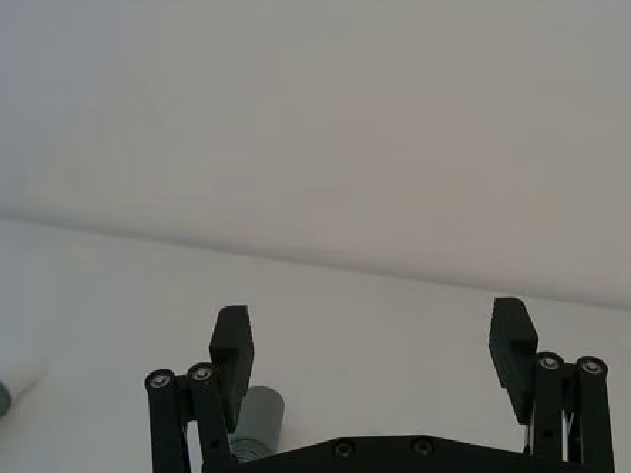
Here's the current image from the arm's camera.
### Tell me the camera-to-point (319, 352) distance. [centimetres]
40.6 cm

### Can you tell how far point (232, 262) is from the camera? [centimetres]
53.0 cm

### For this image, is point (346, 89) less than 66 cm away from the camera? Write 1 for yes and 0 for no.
1

